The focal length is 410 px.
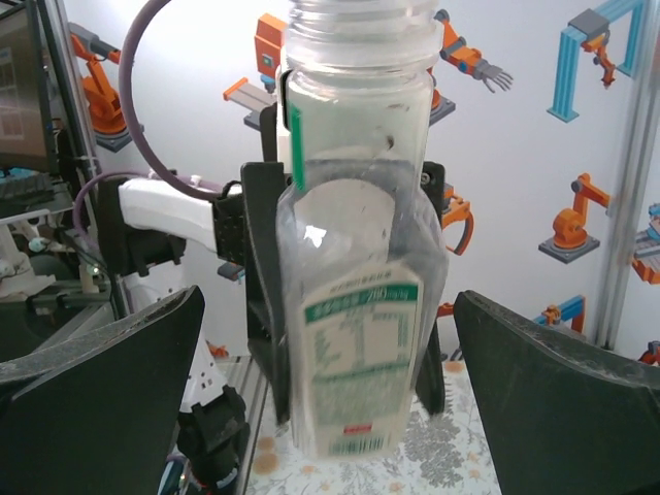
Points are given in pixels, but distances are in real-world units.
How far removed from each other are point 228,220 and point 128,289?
0.801 feet

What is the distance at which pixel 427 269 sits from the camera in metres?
0.13

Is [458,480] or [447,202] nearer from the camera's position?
[458,480]

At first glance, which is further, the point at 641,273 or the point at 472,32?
the point at 641,273

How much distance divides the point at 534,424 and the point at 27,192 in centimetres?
91.9

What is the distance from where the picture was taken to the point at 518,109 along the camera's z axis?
2.441ft

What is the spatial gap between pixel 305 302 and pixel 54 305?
137.2cm

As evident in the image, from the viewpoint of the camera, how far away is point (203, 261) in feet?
2.74

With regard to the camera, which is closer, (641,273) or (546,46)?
(546,46)

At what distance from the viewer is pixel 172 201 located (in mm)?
421

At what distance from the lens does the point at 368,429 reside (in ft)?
0.50

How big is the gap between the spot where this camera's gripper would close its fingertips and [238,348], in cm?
81.6

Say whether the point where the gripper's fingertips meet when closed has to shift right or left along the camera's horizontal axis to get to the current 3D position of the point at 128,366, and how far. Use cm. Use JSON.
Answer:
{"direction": "left", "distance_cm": 4.7}

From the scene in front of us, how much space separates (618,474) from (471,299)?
6.9 cm

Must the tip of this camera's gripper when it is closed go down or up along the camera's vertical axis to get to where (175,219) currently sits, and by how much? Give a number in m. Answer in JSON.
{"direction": "up", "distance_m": 0.047}

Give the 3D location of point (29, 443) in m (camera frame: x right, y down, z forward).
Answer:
(-0.049, 0.032, 0.065)

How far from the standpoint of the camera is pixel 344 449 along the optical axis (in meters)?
0.16

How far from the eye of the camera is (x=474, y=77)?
726mm

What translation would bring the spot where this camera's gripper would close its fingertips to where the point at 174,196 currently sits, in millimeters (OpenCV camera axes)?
(-161, -70, 270)

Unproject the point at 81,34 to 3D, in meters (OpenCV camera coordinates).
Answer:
(-0.441, -0.373, 0.708)

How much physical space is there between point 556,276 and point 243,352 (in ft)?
2.30

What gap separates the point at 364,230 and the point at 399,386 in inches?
2.39

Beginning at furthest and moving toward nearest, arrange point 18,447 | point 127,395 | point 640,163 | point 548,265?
point 548,265, point 640,163, point 127,395, point 18,447

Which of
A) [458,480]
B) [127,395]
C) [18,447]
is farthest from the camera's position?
[458,480]

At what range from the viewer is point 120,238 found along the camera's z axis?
0.47 meters

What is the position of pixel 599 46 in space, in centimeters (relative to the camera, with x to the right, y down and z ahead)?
(47.2, -35.1, 70.8)

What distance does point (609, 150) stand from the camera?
30.32 inches
